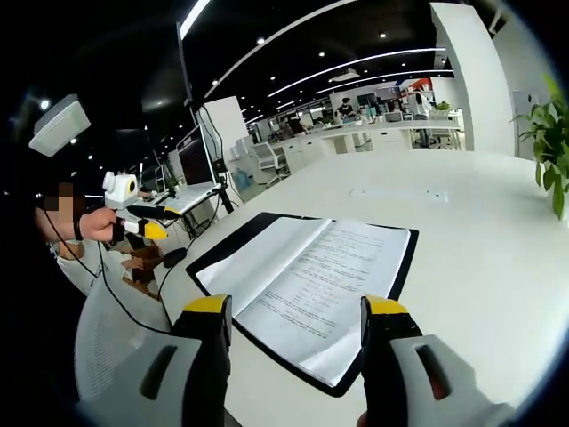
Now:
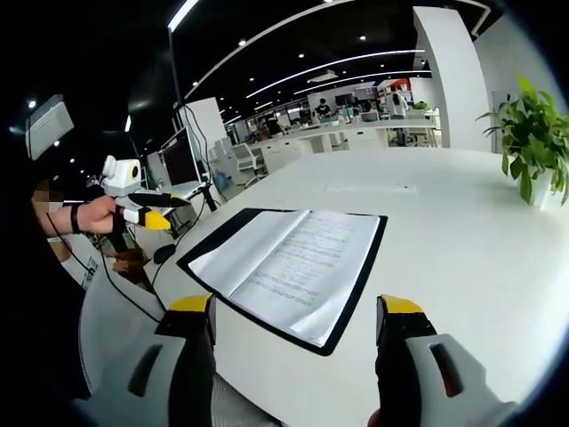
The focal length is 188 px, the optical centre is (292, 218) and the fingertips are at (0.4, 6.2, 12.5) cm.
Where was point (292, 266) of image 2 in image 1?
[309, 288]
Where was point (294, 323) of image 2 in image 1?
[306, 358]
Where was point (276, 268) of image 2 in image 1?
[289, 289]
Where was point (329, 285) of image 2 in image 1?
[350, 314]
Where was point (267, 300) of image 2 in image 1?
[277, 327]
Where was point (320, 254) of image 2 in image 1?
[342, 275]
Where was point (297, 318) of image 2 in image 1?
[309, 354]
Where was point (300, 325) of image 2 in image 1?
[312, 361]
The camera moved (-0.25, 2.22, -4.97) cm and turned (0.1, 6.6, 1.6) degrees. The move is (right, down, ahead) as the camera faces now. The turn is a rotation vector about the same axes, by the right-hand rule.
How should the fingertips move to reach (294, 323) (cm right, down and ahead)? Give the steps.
In image 1: (306, 358)
Lens distortion: too large to triangulate
Depth: about 22.1 cm
Right of the camera: about 0.2 cm
Down from the camera: about 13.9 cm
From the fingertips = (right, down, depth) - fingertips = (0.2, 13.9, 22.1) - (0.4, 6.2, 12.5) = (-0.2, 7.7, 9.6) cm
Is that point where the fingertips would close? no
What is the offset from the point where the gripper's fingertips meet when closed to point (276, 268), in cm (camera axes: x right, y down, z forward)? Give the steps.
In image 1: (289, 289)
Lens distortion: too large to triangulate
Depth: about 33.2 cm
Right of the camera: about -3.0 cm
Down from the camera: about 9.1 cm
From the fingertips = (right, down, depth) - fingertips = (-3.0, 9.1, 33.2) - (0.4, 6.2, 12.5) = (-3.4, 2.9, 20.7) cm
Is that point where the fingertips would close? no
